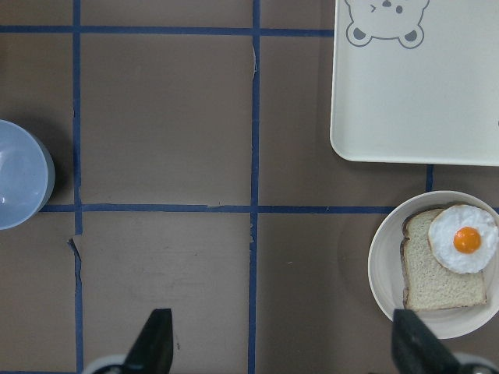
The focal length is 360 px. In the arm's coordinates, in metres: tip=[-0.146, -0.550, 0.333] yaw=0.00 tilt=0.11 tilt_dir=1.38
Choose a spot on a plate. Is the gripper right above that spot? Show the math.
Plate: at (382, 266)
Spot straight below the gripper: (257, 228)
Gap right in the picture ≈ 0.169 m
Gap up in the picture ≈ -0.054 m
Picture right, in the arm's axes = (cos(yaw), sin(yaw)) = (cos(0.00), sin(0.00)) = (1.000, 0.000)
Picture up, in the arm's axes = (-sin(yaw), cos(yaw)) = (0.000, 1.000)
Move = gap right × picture right + gap up × picture up = 0.169 × (1.000, 0.000) + (-0.054) × (0.000, 1.000) = (0.169, -0.054) m
Target = tip + move = (-0.146, -0.550) + (0.169, -0.054) = (0.023, -0.604) m
Length of the move = √(0.169² + (-0.054)²) = 0.177 m
Lined up (within 0.02 m)? 0.177 ≥ 0.02, so no
